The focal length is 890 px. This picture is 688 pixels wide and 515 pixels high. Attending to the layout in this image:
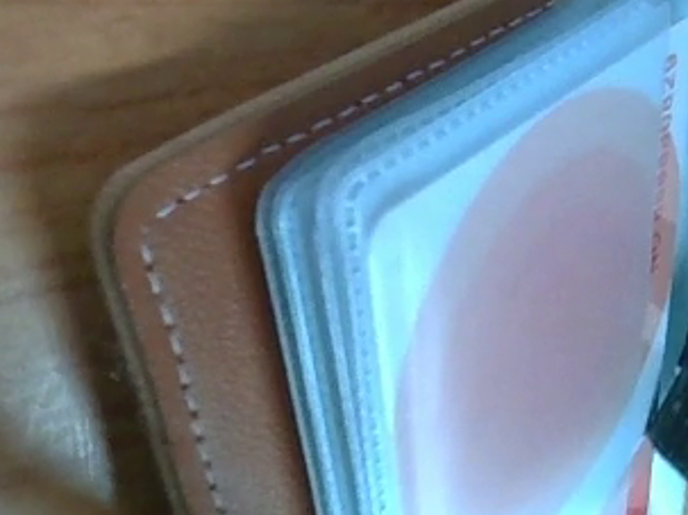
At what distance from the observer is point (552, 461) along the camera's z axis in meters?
0.113

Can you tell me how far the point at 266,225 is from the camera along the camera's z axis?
7.5 cm

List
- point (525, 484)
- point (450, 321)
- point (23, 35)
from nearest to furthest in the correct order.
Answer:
point (23, 35)
point (450, 321)
point (525, 484)

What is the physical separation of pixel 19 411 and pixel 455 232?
42 mm

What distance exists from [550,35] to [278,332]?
0.041 metres

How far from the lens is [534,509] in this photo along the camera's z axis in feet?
0.369

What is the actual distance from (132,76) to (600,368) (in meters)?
0.071

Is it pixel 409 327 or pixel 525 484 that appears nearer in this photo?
pixel 409 327

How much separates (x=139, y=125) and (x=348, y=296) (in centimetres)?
2.3

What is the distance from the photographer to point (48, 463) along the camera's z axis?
7.5cm

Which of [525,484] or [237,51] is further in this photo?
[525,484]

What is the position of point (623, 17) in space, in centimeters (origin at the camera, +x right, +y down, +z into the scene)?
(2.8, -2.4, 10.0)

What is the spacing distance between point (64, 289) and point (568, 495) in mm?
76

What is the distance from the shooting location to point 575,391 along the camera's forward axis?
112mm

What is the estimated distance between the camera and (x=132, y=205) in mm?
71

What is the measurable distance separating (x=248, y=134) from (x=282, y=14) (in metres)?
0.013

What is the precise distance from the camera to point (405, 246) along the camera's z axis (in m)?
0.079

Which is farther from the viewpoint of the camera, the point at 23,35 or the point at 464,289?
the point at 464,289

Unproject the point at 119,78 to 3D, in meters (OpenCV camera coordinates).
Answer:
(-0.018, -0.014, 0.072)

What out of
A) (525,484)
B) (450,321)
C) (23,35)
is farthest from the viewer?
(525,484)

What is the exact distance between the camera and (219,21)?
3.07 inches

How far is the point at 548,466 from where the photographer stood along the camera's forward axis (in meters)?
0.112

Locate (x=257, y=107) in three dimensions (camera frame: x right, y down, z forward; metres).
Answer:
(-0.008, -0.013, 0.080)
